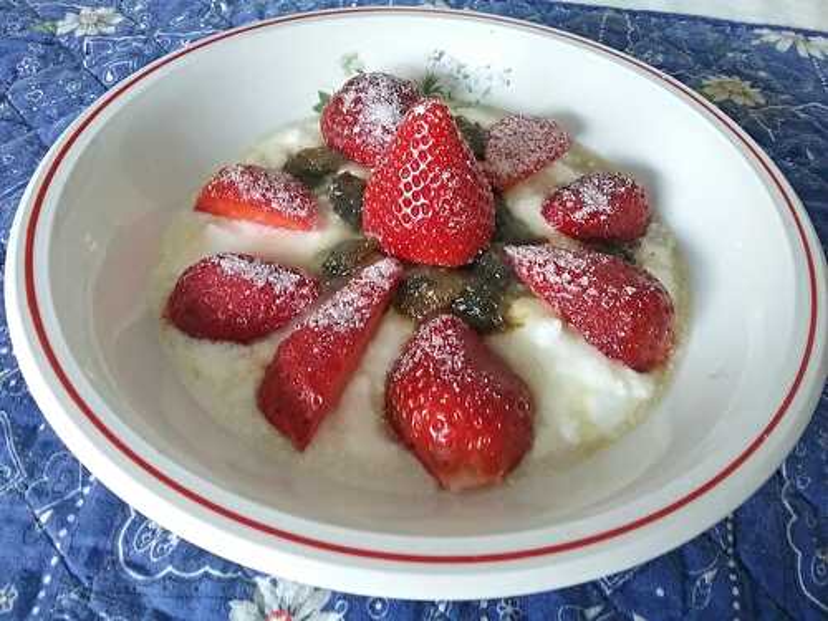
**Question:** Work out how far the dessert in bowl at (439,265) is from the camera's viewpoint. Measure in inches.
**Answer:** roughly 13 inches

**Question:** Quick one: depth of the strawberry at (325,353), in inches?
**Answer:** roughly 12 inches

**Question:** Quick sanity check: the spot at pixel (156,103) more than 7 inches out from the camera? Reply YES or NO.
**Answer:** YES

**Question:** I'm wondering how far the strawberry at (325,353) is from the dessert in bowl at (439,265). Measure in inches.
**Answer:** roughly 2 inches

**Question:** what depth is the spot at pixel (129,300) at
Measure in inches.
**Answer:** roughly 12 inches

